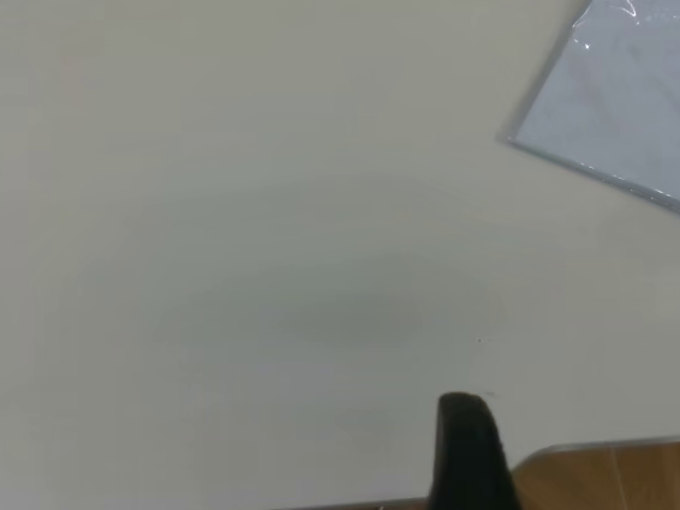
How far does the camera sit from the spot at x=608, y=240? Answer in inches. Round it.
19 in.
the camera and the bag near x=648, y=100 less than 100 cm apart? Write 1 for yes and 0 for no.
1
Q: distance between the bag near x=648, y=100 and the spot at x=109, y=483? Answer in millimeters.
Straight line: 441 mm.
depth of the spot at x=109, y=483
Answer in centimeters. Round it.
Roughly 42 cm from the viewpoint.
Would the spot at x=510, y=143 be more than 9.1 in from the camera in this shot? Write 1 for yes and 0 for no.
1
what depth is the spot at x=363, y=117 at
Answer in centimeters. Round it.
Its depth is about 54 cm.
